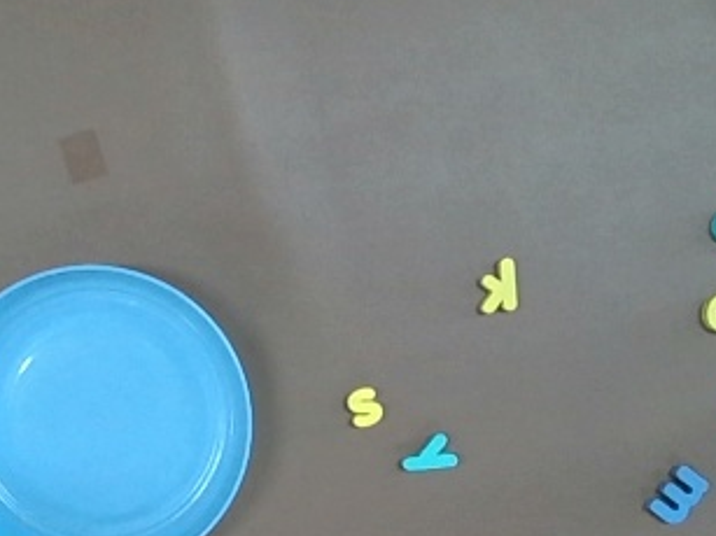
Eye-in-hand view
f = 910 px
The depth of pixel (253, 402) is 0.574 m.
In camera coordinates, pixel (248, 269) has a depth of 0.575 m.
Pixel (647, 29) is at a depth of 0.612 m.
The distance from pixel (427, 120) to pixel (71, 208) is 0.230 m.
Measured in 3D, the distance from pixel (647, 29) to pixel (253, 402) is 0.338 m.
